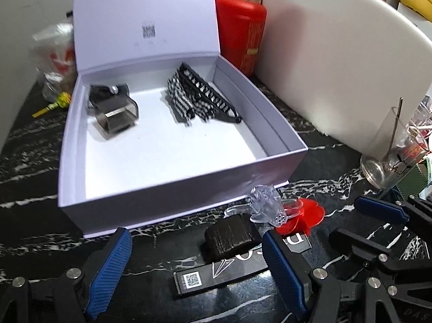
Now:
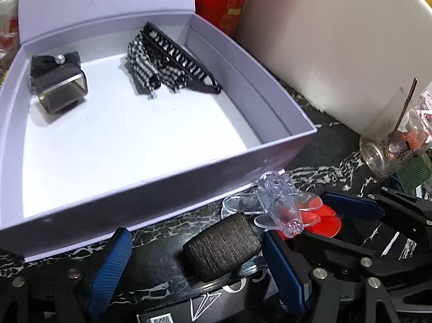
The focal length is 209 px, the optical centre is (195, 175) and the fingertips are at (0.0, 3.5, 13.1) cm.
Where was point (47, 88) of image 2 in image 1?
[107, 113]
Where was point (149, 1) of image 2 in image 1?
[183, 45]
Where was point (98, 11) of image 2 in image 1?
[142, 52]
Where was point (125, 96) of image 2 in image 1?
[167, 123]
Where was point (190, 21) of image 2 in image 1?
[216, 62]
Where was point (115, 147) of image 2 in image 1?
[161, 161]
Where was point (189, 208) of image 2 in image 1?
[215, 205]
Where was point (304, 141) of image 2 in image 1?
[299, 157]
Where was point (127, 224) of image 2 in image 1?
[169, 213]
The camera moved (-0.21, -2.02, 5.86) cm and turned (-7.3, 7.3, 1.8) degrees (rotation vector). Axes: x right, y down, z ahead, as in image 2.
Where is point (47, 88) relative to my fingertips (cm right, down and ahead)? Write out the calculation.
In image 1: (107, 113)
Lens distortion: too large to triangulate
Depth: about 13.6 cm
Right of the camera: about -12.9 cm
Down from the camera: about -7.6 cm
From the fingertips = (right, down, depth) - fingertips = (-12.9, -7.6, 13.6) - (0.0, 3.5, 13.1) = (-12.9, -11.1, 0.5) cm
Between the fingers? no
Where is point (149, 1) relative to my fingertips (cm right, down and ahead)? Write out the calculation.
In image 1: (183, 45)
Lens distortion: too large to triangulate
Depth: about 18.1 cm
Right of the camera: about -5.5 cm
Down from the camera: about -21.1 cm
From the fingertips = (right, down, depth) - fingertips = (-5.5, -21.1, 18.1) - (0.0, 3.5, 13.1) = (-5.5, -24.6, 5.0) cm
Between the fingers? no
